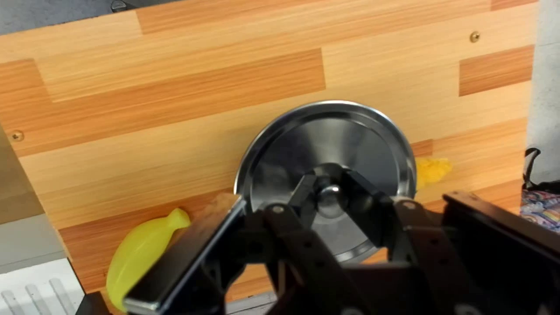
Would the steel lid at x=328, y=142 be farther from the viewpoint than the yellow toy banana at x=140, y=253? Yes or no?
No.
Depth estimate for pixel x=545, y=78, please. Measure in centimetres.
Looks like 90.4 cm.
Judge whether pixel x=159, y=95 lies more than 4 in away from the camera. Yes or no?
Yes.
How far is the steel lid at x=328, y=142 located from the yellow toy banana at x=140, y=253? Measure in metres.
It comes to 0.169 m.
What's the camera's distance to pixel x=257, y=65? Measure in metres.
Roughly 0.233 m.
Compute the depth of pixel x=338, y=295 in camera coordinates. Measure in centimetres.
Somewhere near 7.3 cm.
